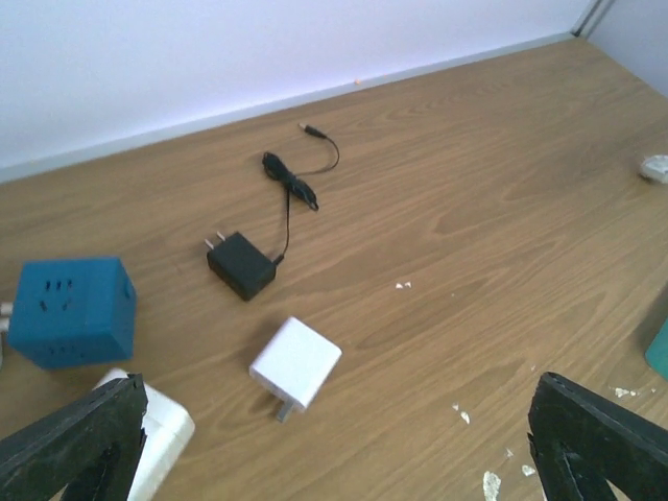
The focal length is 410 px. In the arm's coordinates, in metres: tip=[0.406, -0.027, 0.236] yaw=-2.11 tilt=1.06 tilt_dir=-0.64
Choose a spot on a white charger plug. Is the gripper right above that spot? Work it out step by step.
White charger plug: pixel (293, 365)
Spot straight below the gripper: (280, 490)
Gap right in the picture ≈ 0.003 m
Gap up in the picture ≈ 0.077 m
Picture right, in the arm's axes = (cos(yaw), sin(yaw)) = (cos(-2.11), sin(-2.11)) = (-0.513, -0.858)
Picture up, in the arm's axes = (-sin(yaw), cos(yaw)) = (0.858, -0.513)
Move = gap right * picture right + gap up * picture up = 0.003 * (-0.513, -0.858) + 0.077 * (0.858, -0.513) = (0.065, -0.042) m
Target = tip + move = (0.406, -0.027) + (0.065, -0.042) = (0.471, -0.069) m
Distance to move = sqrt(0.065^2 + (-0.042)^2) = 0.077 m
Lined up (within 0.02 m)? 0.077 >= 0.02, so no
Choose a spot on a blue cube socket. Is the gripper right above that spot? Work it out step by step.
Blue cube socket: pixel (75, 305)
Spot straight below the gripper: (280, 490)
Gap right in the picture ≈ -0.141 m
Gap up in the picture ≈ 0.097 m
Picture right, in the arm's axes = (cos(yaw), sin(yaw)) = (cos(-2.11), sin(-2.11)) = (-0.513, -0.858)
Picture up, in the arm's axes = (-sin(yaw), cos(yaw)) = (0.858, -0.513)
Move = gap right * picture right + gap up * picture up = -0.141 * (-0.513, -0.858) + 0.097 * (0.858, -0.513) = (0.156, 0.071) m
Target = tip + move = (0.406, -0.027) + (0.156, 0.071) = (0.562, 0.044) m
Distance to move = sqrt(0.156^2 + 0.071^2) = 0.171 m
Lined up (within 0.02 m)? 0.171 >= 0.02, so no
